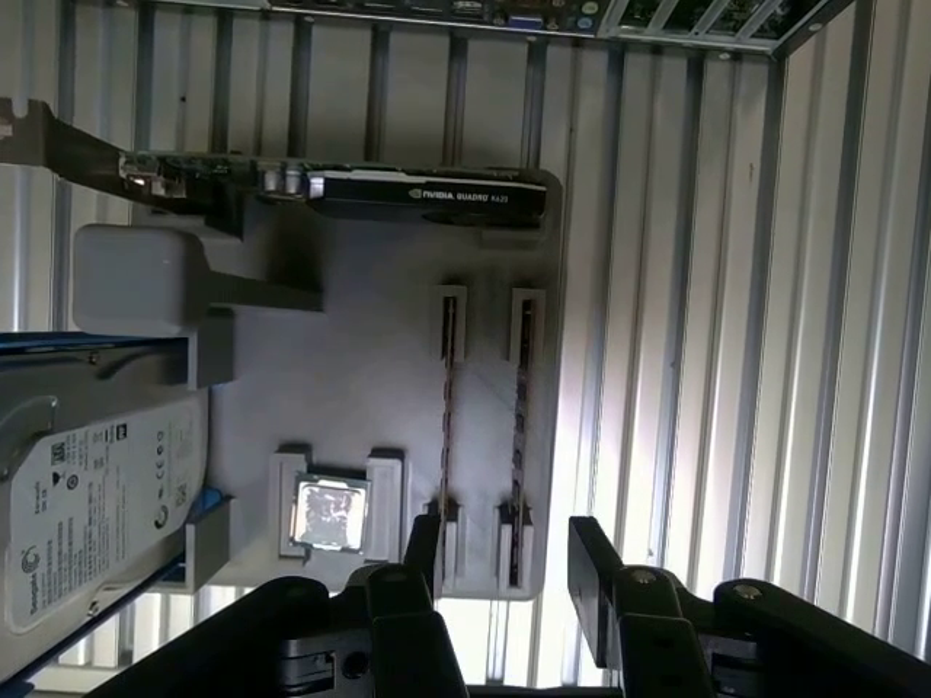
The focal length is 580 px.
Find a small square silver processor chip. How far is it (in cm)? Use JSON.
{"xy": [330, 502], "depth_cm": 27.9}
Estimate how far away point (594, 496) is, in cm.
29.5
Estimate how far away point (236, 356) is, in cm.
28.5
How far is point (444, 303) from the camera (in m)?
0.276
